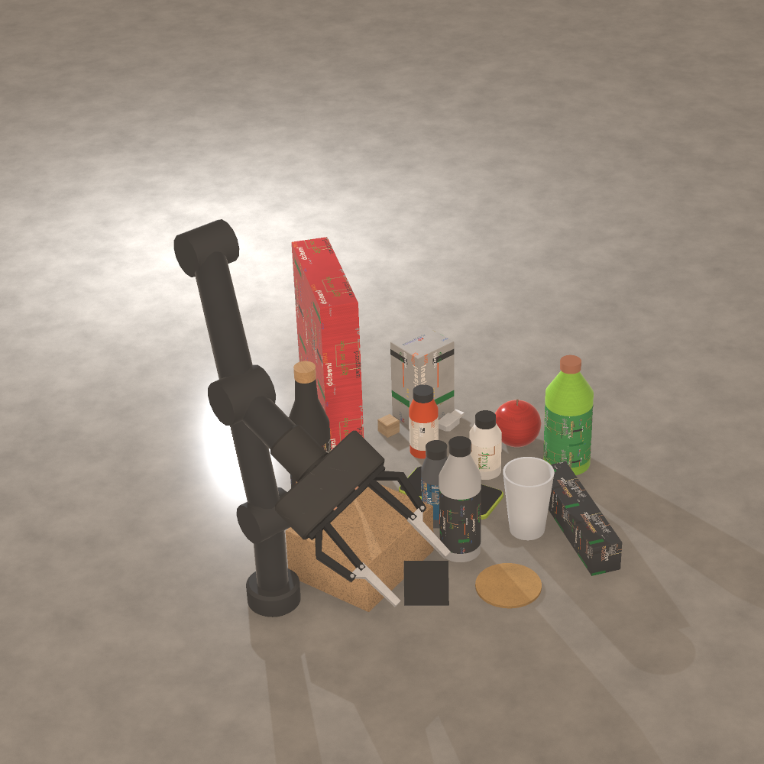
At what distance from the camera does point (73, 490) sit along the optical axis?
2444mm

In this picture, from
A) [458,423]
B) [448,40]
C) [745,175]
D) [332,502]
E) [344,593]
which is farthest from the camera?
[448,40]

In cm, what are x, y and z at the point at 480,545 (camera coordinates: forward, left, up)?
(229.3, -13.5, -22.5)

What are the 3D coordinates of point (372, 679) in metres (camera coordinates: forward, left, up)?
(2.097, 0.012, -0.373)

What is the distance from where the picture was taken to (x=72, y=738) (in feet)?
6.65

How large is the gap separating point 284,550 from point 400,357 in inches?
17.60

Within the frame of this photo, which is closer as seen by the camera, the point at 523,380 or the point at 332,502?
the point at 332,502

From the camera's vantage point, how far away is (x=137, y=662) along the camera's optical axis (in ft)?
7.01

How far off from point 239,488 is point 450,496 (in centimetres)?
36.6

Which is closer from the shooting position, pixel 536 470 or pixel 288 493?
pixel 288 493

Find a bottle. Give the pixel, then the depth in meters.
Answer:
(568,417), 2.383 meters

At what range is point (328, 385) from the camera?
2.35 m

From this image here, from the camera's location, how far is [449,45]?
382.2cm

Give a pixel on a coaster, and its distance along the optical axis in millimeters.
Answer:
(508,585), 2234 millimeters

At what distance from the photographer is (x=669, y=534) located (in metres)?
2.32

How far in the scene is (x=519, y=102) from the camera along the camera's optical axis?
354.6 centimetres

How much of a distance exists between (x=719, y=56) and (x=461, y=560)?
6.086 ft

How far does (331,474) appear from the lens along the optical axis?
189.3 cm

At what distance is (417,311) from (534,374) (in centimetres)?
27.5
